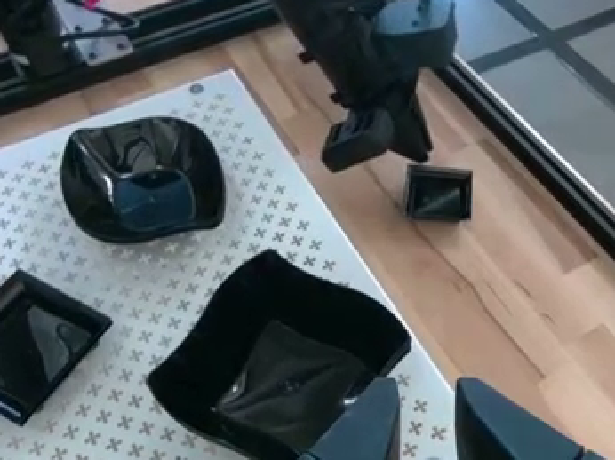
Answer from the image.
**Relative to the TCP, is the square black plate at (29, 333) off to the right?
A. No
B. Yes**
A.

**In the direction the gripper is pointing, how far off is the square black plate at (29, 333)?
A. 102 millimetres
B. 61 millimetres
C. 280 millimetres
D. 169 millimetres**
D.

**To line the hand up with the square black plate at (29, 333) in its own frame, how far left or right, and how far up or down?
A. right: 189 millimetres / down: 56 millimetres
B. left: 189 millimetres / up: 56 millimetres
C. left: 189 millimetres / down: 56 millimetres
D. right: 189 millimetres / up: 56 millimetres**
C.

